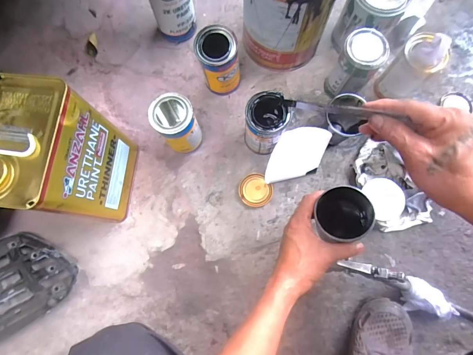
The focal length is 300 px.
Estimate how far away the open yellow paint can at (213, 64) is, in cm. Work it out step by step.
Edges: (208, 25), (233, 92)
Actual size ≈ 13.6 cm
Size in the image = sqrt((233 - 208)^2 + (92 - 25)^2) = 72 px
Distance = focal length * actual size / size in the image = 300 * 13.6 / 72 = 56.7 cm
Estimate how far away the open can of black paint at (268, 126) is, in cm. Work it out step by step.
Edges: (267, 91), (267, 154)
Actual size ≈ 11.7 cm
Size in the image = 154 - 91 = 63 px
Distance = focal length * actual size / size in the image = 300 * 11.7 / 63 = 55.7 cm
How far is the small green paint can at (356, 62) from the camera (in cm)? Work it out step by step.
Edges: (376, 30), (331, 98)
Actual size ≈ 15.4 cm
Size in the image = sqrt((376 - 331)^2 + (98 - 30)^2) = 82 px
Distance = focal length * actual size / size in the image = 300 * 15.4 / 82 = 56.3 cm
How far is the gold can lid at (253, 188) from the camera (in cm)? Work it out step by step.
Edges: (255, 172), (255, 207)
Actual size ≈ 6.8 cm
Size in the image = 207 - 172 = 35 px
Distance = focal length * actual size / size in the image = 300 * 6.8 / 35 = 58.3 cm
